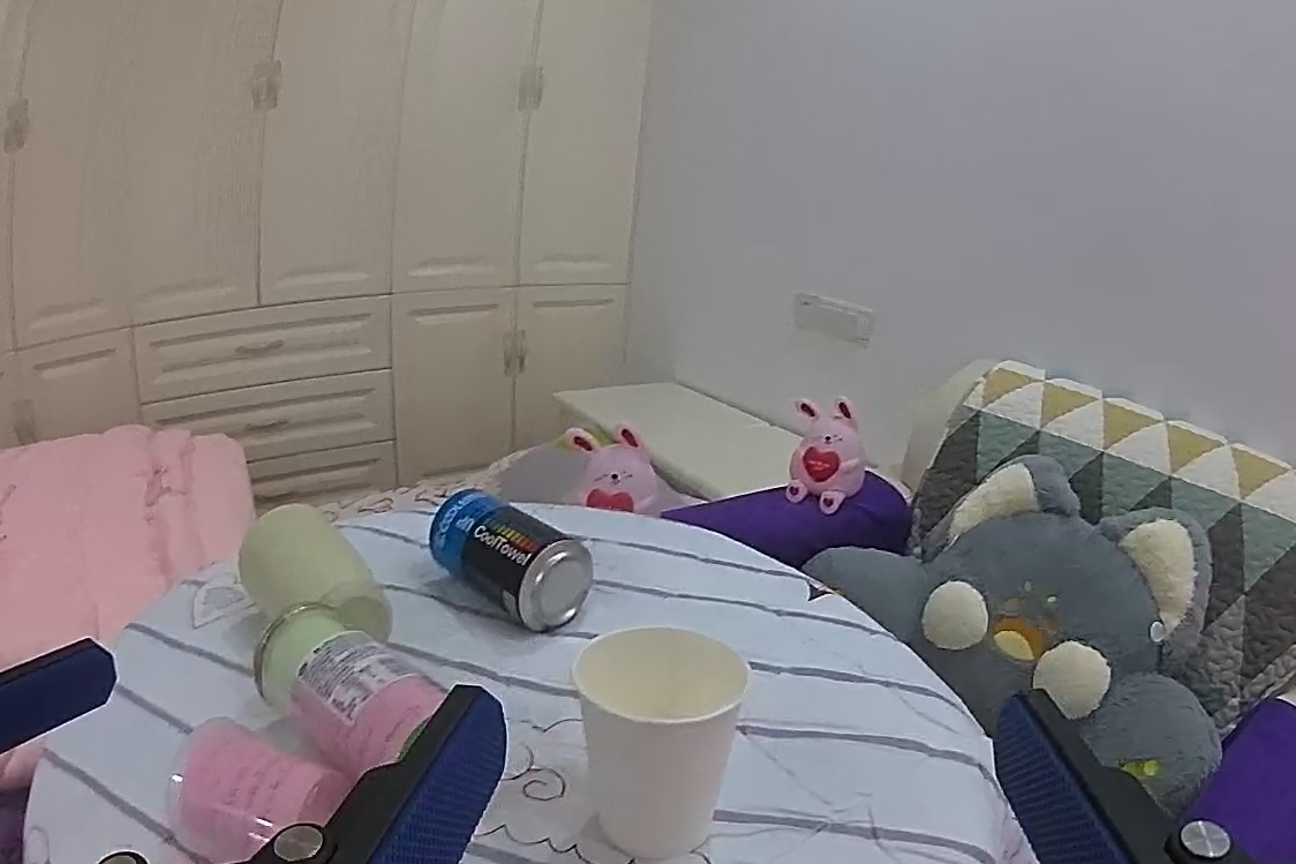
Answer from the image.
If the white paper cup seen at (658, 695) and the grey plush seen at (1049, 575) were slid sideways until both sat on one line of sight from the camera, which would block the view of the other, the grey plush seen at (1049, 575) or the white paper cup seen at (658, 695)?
the white paper cup

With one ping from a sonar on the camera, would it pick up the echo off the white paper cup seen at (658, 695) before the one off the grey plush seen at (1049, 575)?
yes

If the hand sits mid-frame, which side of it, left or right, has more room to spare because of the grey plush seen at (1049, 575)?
left

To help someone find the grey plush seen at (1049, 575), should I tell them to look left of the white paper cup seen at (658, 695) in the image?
no

